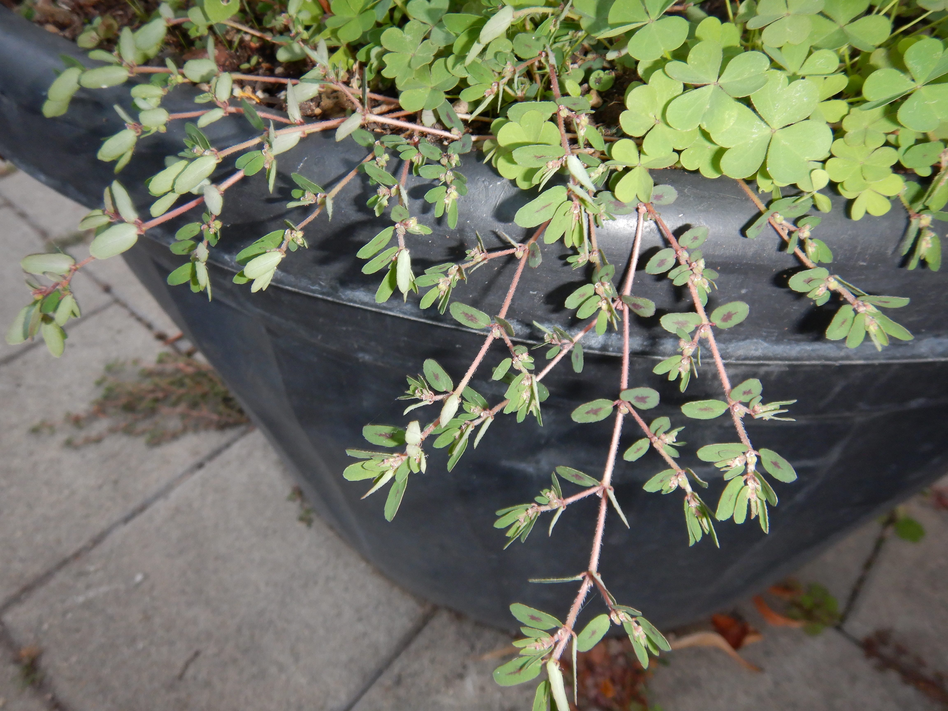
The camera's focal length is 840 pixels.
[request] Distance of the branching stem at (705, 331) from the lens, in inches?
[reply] 8.0 in.
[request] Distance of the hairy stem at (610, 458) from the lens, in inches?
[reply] 8.1 in.
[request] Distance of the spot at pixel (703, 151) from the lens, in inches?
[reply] 8.2 in.
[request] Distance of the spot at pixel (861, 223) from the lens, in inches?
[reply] 8.1 in.
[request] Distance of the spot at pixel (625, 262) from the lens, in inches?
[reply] 8.2 in.
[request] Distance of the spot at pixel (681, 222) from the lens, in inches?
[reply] 8.0 in.
